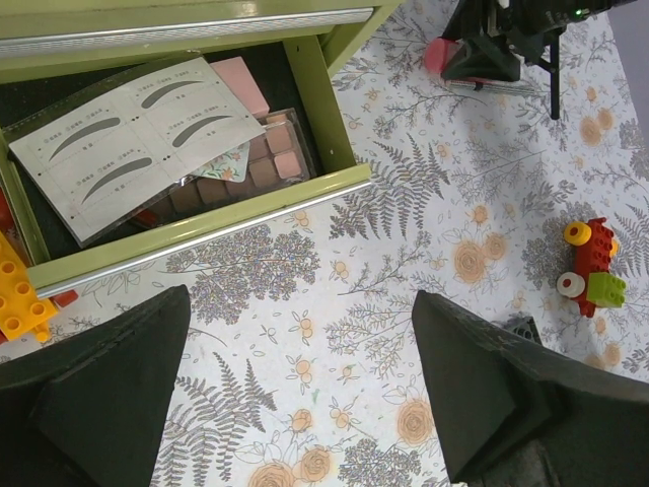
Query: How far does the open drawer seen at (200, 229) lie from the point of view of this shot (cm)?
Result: 28.3 cm
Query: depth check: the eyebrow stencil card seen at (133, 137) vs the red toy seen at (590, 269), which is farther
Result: The red toy
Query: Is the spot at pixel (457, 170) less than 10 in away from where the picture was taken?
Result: No
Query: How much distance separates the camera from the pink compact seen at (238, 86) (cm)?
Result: 33.9 cm
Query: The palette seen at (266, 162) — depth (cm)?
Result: 34.0 cm
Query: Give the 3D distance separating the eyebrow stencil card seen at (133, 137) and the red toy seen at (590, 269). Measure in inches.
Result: 19.4 in
